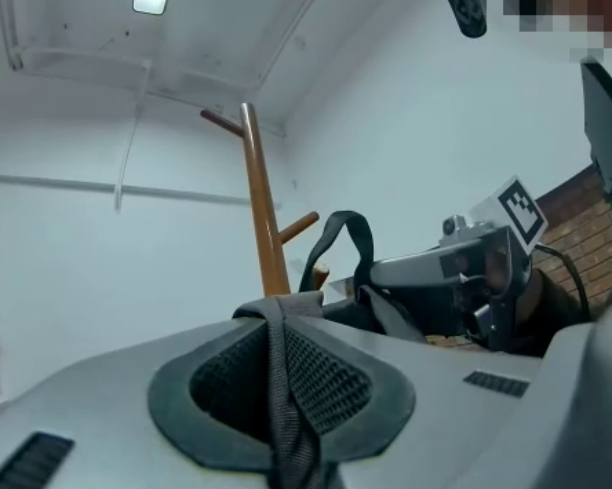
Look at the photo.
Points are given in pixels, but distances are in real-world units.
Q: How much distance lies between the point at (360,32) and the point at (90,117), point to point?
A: 2.207 metres
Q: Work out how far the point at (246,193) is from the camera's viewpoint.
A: 1.557 metres
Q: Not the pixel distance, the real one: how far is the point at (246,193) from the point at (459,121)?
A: 1.457 metres
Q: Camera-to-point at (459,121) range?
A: 0.820 metres
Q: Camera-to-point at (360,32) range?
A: 1.131 metres
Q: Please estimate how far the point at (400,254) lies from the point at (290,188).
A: 1.136 metres
